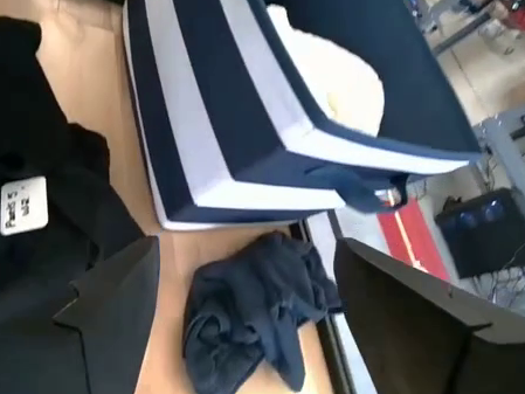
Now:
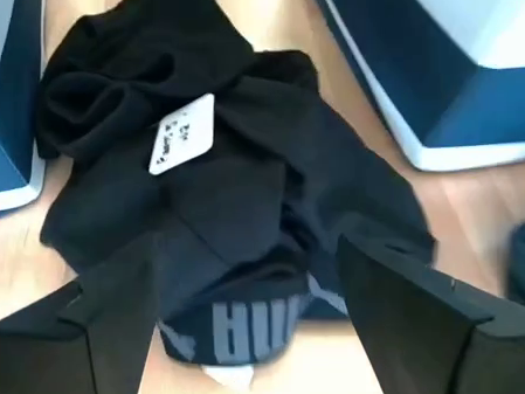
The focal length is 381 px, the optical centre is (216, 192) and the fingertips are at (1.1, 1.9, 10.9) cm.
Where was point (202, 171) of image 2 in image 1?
[39, 237]
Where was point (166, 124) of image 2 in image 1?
[8, 192]
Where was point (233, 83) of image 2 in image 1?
[57, 166]
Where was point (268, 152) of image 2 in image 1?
[80, 231]
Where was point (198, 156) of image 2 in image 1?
[38, 228]
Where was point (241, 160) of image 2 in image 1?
[64, 233]
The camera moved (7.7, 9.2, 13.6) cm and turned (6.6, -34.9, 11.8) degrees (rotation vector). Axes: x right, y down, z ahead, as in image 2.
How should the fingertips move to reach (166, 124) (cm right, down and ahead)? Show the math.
Same point in image 1: (8, 192)
Lens distortion: small
Corrected for the turn = (8, 192) rotated by (-6.6, 34.9, -11.8) degrees = (264, 250)
Parallax in y = 250 − 124 = 126 px
Pixels from centre = 250 − 192 = 58 px
Depth = (focal length × move down − pixels from centre × move ahead) / parallax = (381 × 9.2 − 58 × 13.6) / 126 = (3505.2 − 788.8) / 126 = 2716.4 / 126 = 21.6 cm
Right of the camera = (x − centre x) × depth / focal length = (166 − 216) × 21.6 / 381 = -2.8 cm
Down from the camera = (y − centre y) × depth / focal length = (124 − 192) × 21.6 / 381 = -3.9 cm
From the fingertips = (right, down, depth) − fingertips = (-2.8, -3.9, 21.6) − (1.1, 1.9, 10.9) = (-3.9, -5.8, 10.7) cm
Between the fingers? no
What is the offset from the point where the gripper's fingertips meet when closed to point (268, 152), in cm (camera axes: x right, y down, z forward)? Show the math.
Same point in image 1: (80, 231)
Lens distortion: small
Corrected for the turn = (80, 231) rotated by (-6.6, 34.9, -11.8) degrees = (334, 279)
Parallax in y = 279 − 152 = 127 px
Pixels from centre = 279 − 192 = 87 px
Depth = (focal length × move down − pixels from centre × move ahead) / parallax = (381 × 9.2 − 87 × 13.6) / 127 = (3505.2 − 1183.2) / 127 = 2322 / 127 = 18.3 cm
Right of the camera = (x − centre x) × depth / focal length = (268 − 216) × 18.3 / 381 = 2.5 cm
Down from the camera = (y − centre y) × depth / focal length = (152 − 192) × 18.3 / 381 = -1.9 cm
From the fingertips = (right, down, depth) − fingertips = (2.5, -1.9, 18.3) − (1.1, 1.9, 10.9) = (1.4, -3.8, 7.4) cm
Between the fingers? no
